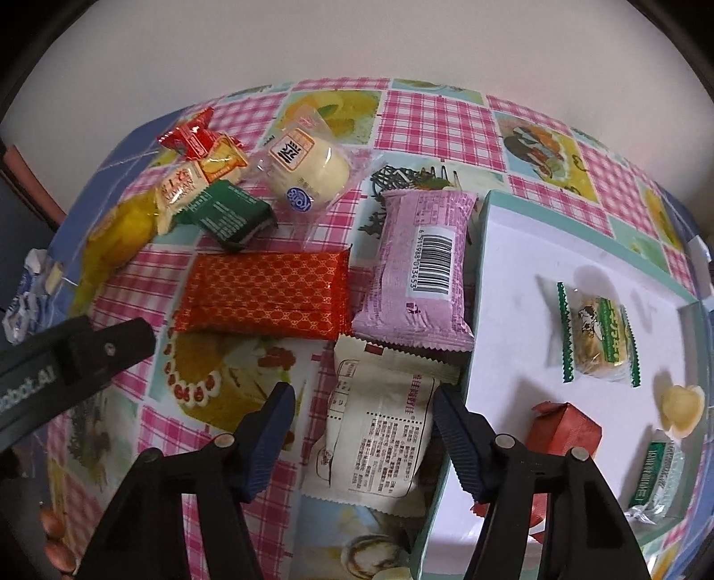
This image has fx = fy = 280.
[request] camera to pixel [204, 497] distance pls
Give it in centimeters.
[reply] about 4.6 centimeters
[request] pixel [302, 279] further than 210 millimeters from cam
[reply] nope
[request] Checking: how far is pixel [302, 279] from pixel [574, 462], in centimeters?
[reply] about 15.5 centimeters
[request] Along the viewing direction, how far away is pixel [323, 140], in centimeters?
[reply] about 15.2 centimeters
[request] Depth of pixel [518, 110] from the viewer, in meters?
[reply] about 0.233 meters
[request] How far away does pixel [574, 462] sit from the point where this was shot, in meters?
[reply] about 0.053 meters
